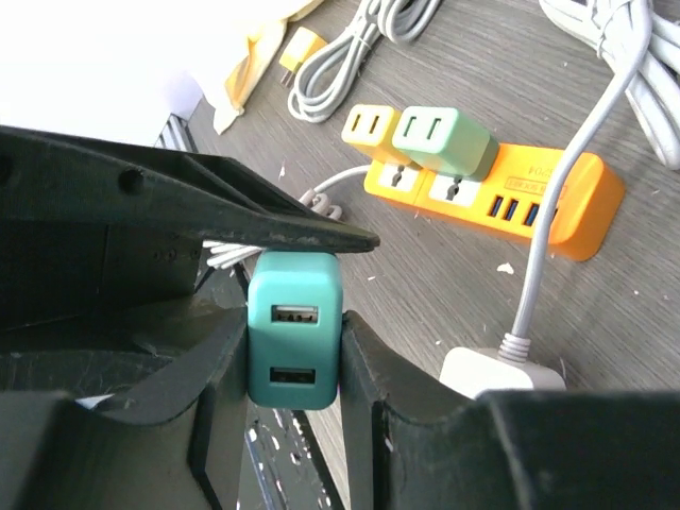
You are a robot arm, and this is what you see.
### Camera distance of pixel (525, 78), in centimetres? Return JSON.
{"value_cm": 31.0}

### Does the camera see pixel (204, 133) at a greater distance than the orange power strip at (564, 207)? Return JSON.
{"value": true}

### does the camera sit more than 9 centimetres from pixel (203, 165)
Return JSON.
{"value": true}

### If I'm looking through this camera, how far away is the green plug at (445, 141), in centimetres? Return JSON.
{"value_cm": 24.3}

### Say how far pixel (128, 374) is from the green plug at (445, 141). [centimetres] Return JSON.
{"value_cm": 18.7}

